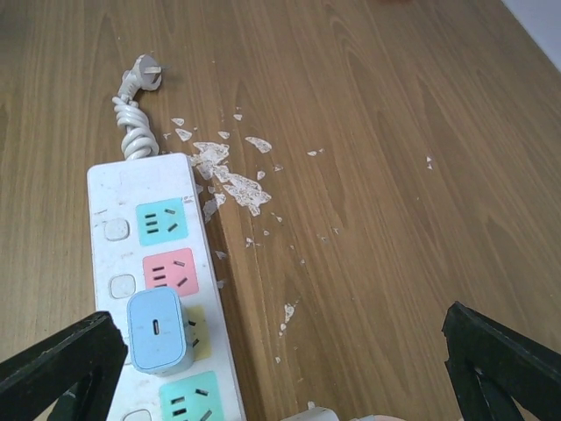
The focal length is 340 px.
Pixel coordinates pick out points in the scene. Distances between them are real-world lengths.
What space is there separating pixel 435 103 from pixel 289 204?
22.7cm

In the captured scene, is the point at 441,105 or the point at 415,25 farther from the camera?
the point at 415,25

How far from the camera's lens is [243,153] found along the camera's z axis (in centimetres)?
32.7

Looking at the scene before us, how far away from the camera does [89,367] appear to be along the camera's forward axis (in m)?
0.078

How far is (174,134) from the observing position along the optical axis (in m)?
0.326

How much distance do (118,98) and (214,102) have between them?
9.0 cm

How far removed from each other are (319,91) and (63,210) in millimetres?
276

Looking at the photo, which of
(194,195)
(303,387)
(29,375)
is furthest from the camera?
(194,195)

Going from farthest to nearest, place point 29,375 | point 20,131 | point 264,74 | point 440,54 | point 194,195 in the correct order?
point 440,54
point 264,74
point 20,131
point 194,195
point 29,375

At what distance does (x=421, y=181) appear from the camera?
1.119 ft

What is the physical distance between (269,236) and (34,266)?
0.179 meters

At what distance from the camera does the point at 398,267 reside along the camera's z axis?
29.4cm

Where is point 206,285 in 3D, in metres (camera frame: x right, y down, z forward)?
(-0.052, 0.050, 0.235)

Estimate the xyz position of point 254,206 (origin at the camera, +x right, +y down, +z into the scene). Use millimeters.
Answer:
(-24, -5, 302)

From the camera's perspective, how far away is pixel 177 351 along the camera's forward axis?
176 millimetres

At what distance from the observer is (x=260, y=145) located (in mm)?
334

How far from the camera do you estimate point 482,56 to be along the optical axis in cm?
45.2

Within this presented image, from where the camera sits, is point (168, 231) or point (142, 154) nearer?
point (168, 231)

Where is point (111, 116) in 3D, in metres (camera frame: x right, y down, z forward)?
(-0.163, -0.092, 0.326)

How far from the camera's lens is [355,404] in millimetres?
240

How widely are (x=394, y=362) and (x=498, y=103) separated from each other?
0.340 meters

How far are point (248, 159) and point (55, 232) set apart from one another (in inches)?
6.72

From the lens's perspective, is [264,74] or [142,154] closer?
[142,154]
